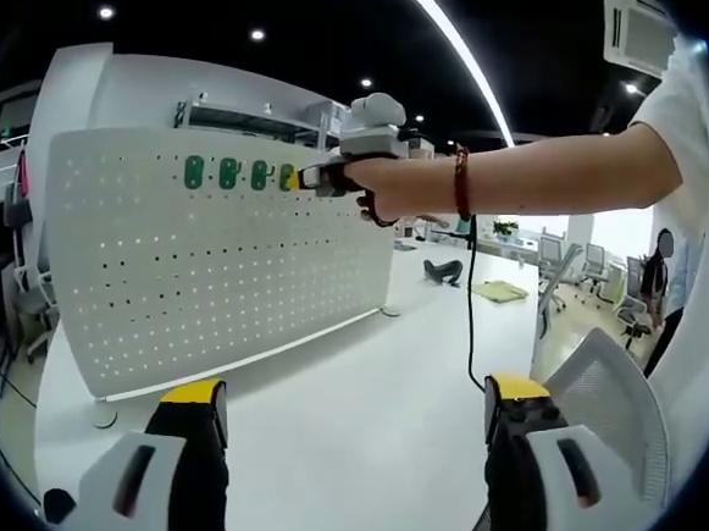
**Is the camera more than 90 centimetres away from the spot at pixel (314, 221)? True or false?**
false

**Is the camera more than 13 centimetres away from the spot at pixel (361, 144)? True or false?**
true

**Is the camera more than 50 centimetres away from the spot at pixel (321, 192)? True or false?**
false

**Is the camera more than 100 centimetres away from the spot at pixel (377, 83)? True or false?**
true

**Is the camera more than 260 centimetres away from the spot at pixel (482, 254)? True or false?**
false

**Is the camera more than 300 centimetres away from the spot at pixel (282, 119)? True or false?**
false

